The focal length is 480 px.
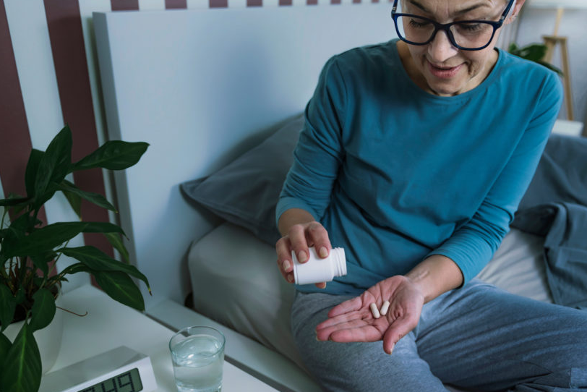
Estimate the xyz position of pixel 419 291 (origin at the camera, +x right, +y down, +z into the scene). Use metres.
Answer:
(0.21, 0.16, 0.80)

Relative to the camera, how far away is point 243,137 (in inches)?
54.3

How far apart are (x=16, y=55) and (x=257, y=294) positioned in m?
0.66

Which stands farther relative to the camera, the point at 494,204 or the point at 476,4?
the point at 494,204

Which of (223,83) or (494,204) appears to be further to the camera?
(223,83)

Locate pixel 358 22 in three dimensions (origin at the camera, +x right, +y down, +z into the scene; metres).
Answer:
(0.24, -0.64, 1.80)

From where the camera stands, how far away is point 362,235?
3.25 ft

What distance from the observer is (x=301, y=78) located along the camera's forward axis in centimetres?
154

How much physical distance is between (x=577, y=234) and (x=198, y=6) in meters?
1.15

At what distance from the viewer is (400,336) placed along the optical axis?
0.72 metres

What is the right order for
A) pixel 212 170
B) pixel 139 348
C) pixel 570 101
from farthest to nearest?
pixel 570 101 → pixel 212 170 → pixel 139 348

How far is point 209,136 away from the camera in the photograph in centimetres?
127

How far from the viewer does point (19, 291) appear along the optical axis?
2.39ft

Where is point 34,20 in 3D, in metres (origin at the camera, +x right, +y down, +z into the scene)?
(-0.47, -0.32, 0.93)

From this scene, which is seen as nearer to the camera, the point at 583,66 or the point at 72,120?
the point at 72,120

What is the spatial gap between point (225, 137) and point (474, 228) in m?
0.69

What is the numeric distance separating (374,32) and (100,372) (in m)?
1.62

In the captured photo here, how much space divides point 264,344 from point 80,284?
45 centimetres

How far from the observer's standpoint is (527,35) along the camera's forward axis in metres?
3.41

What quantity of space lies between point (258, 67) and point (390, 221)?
0.63 meters

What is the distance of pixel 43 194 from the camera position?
77 centimetres

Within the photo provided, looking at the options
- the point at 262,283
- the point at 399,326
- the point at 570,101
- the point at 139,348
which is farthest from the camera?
the point at 570,101

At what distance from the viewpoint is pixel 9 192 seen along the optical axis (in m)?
0.98
